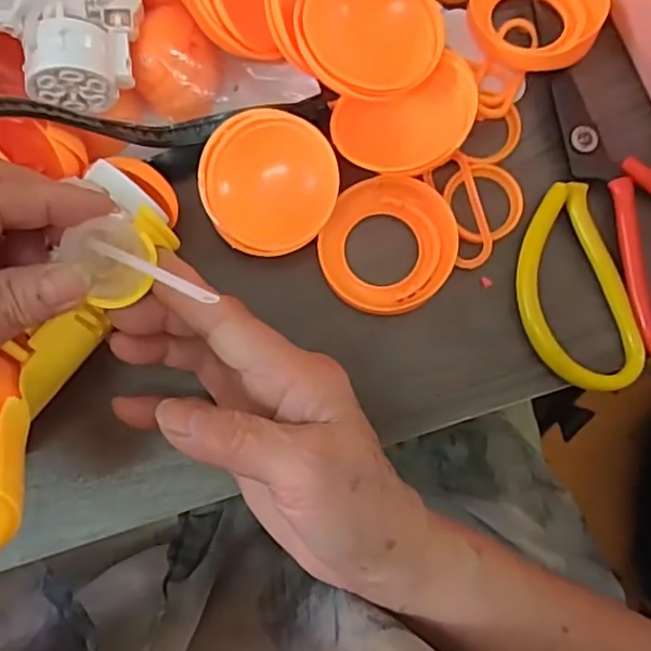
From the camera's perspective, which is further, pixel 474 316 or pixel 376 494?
pixel 474 316

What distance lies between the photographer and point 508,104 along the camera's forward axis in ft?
0.95

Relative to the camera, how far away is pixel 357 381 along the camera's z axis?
10.77 inches

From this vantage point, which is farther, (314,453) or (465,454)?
(465,454)

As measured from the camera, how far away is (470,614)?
0.23m

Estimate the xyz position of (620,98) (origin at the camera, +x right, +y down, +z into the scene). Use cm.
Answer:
(13.6, -10.4, 30.3)

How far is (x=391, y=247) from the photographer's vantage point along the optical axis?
0.942 ft

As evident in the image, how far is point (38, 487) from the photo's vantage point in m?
0.27

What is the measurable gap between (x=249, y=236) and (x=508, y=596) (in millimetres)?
175

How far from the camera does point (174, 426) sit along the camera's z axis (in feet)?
0.70

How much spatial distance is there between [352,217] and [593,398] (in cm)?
35.3

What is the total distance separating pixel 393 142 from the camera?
0.28m

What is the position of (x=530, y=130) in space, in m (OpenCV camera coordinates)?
(0.094, -0.090, 0.302)

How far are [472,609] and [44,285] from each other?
0.625ft

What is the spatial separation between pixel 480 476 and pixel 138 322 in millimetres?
248

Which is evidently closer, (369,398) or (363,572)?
(363,572)

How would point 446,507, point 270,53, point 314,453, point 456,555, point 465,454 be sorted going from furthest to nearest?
point 465,454
point 446,507
point 270,53
point 456,555
point 314,453

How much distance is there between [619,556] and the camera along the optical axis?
20.35 inches

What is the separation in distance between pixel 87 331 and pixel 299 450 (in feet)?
0.32

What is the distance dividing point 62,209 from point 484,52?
0.20 m

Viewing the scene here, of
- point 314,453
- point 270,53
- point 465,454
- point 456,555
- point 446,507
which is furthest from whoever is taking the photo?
point 465,454

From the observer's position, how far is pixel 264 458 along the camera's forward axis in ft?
0.68

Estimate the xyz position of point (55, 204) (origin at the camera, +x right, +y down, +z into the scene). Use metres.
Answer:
(-0.090, -0.040, 0.211)
